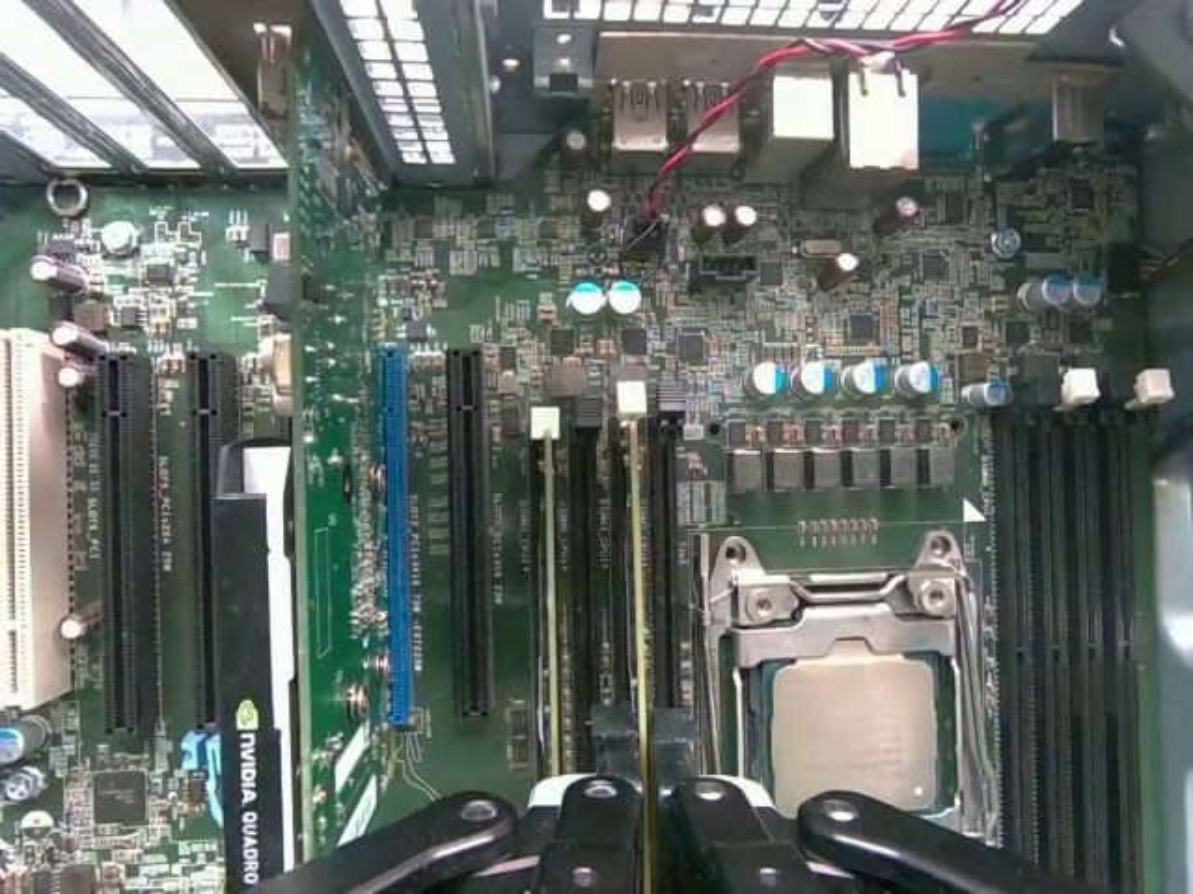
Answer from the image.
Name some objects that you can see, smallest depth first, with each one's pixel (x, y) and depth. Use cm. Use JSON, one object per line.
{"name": "cylindrical capacitor", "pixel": [66, 336], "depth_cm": 16.7}
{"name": "black PCIe slot", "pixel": [123, 382], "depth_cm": 17.0}
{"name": "black RAM slot", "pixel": [211, 384], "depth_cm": 17.2}
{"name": "cylindrical capacitor", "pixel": [68, 278], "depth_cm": 17.3}
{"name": "blue PCIe slot", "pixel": [392, 365], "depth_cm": 17.6}
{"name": "cylindrical capacitor", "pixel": [595, 207], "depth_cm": 17.8}
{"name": "cylindrical capacitor", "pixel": [711, 220], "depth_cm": 18.0}
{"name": "cylindrical capacitor", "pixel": [740, 220], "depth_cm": 18.1}
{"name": "cylindrical capacitor", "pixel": [586, 300], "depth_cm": 18.2}
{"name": "cylindrical capacitor", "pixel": [625, 298], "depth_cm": 18.2}
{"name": "black PCIe slot", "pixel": [470, 559], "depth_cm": 18.3}
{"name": "cylindrical capacitor", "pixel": [839, 269], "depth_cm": 18.3}
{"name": "cylindrical capacitor", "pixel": [767, 379], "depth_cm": 18.4}
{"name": "cylindrical capacitor", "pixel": [905, 211], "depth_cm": 18.5}
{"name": "cylindrical capacitor", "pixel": [813, 379], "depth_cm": 18.6}
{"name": "cylindrical capacitor", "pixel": [916, 380], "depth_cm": 18.8}
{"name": "cylindrical capacitor", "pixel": [992, 393], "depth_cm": 19.0}
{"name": "cylindrical capacitor", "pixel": [1048, 293], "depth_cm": 19.1}

